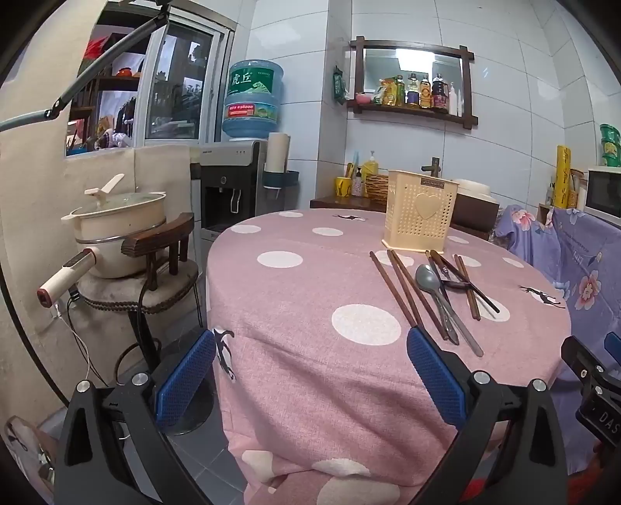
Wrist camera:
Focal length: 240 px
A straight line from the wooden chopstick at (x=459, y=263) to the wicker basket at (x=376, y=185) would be 67.5 cm long.
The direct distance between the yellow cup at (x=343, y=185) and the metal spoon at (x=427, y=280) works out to 103.7 cm.
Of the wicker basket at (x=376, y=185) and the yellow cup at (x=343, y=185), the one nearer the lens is the wicker basket.
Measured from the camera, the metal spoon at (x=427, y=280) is 30.0 cm away.
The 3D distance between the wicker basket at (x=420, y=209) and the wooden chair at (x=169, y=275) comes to 58.0 cm.
